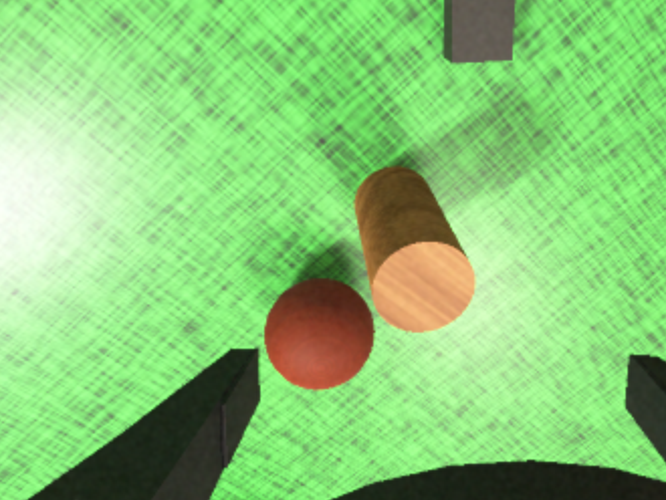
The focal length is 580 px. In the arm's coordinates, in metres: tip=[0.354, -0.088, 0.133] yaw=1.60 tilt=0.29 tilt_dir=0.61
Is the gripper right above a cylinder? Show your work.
Cylinder: pixel (410, 253)
Going straight down, the gripper lands at: (365, 141)
Error right in the image: about 0.008 m
Error up in the image: about -0.018 m
Image right, in the arm's axes = (cos(yaw), sin(yaw)) = (cos(1.60), sin(1.60)) = (-0.029, 1.000)
Image up, in the arm's axes = (-sin(yaw), cos(yaw)) = (-1.000, -0.029)
Move = error right * image right + error up * image up = 0.008 * (-0.029, 1.000) + (-0.018) * (-1.000, -0.029) = (0.018, 0.009) m
Goal = tip + move = (0.354, -0.088) + (0.018, 0.009) = (0.372, -0.079) m
Distance to move = sqrt(0.018^2 + 0.009^2) = 0.02012 m
Lined up (within 0.02 m)? 0.02012 >= 0.02, so no
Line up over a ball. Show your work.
Ball: pixel (319, 333)
Going straight down, the gripper lands at: (365, 141)
Error right in the image: about -0.028 m
Error up in the image: about -0.078 m
Image right, in the arm's axes = (cos(yaw), sin(yaw)) = (cos(1.60), sin(1.60)) = (-0.029, 1.000)
Image up, in the arm's axes = (-sin(yaw), cos(yaw)) = (-1.000, -0.029)
Move = error right * image right + error up * image up = -0.028 * (-0.029, 1.000) + (-0.078) * (-1.000, -0.029) = (0.079, -0.026) m
Goal = tip + move = (0.354, -0.088) + (0.079, -0.026) = (0.433, -0.114) m
Distance to move = sqrt(0.079^2 + (-0.026)^2) = 0.083 m
Lined up before the move (within 0.02 m)? 0.083 >= 0.02, so no
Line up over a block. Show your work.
Block: pixel (479, 23)
Going straight down, the gripper lands at: (365, 141)
Error right in the image: about 0.050 m
Error up in the image: about 0.060 m
Image right, in the arm's axes = (cos(yaw), sin(yaw)) = (cos(1.60), sin(1.60)) = (-0.029, 1.000)
Image up, in the arm's axes = (-sin(yaw), cos(yaw)) = (-1.000, -0.029)
Move = error right * image right + error up * image up = 0.050 * (-0.029, 1.000) + 0.060 * (-1.000, -0.029) = (-0.061, 0.048) m
Goal = tip + move = (0.354, -0.088) + (-0.061, 0.048) = (0.293, -0.040) m
Distance to move = sqrt((-0.061)^2 + 0.048^2) = 0.078 m
Lined up before the move (within 0.02 m)? 0.078 >= 0.02, so no
